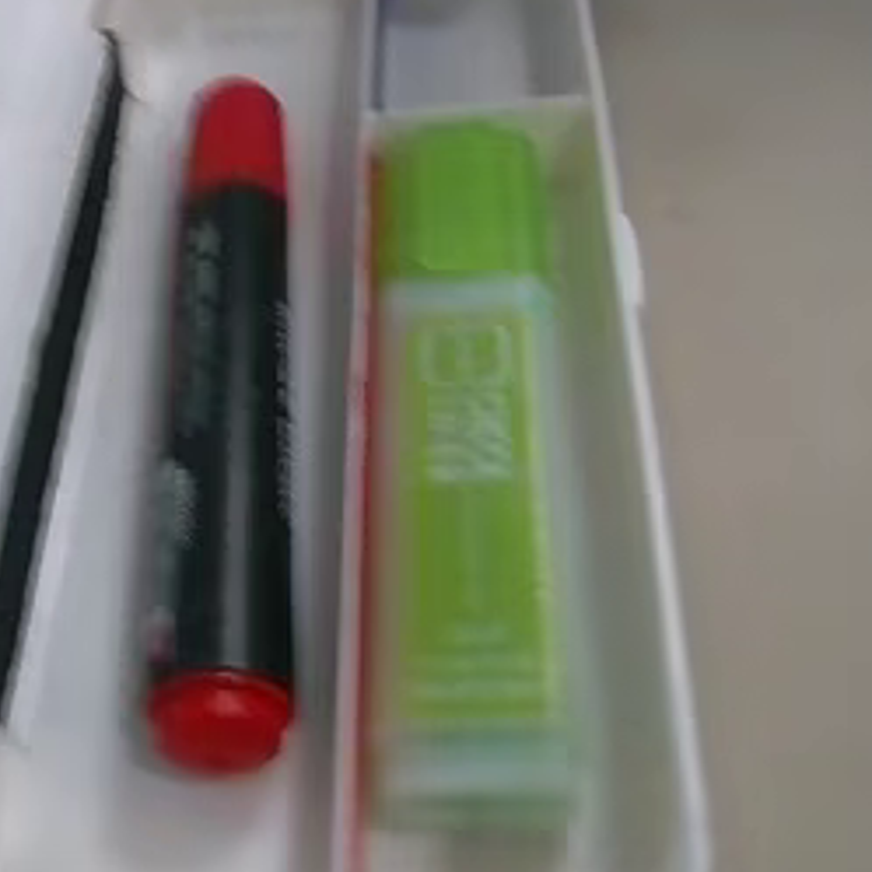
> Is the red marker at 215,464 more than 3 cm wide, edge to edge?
nope
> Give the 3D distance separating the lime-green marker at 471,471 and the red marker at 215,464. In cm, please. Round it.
3
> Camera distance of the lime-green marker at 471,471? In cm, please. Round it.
18
